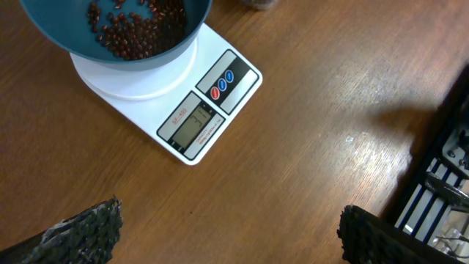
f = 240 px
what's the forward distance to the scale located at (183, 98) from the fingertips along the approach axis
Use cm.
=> 20.7 cm
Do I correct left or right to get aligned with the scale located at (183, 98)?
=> left
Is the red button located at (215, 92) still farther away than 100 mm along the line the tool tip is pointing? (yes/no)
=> yes
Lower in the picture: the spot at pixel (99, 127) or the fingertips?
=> the fingertips
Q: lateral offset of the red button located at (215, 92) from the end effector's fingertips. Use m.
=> left: 0.024 m
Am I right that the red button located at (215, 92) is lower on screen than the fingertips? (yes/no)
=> no
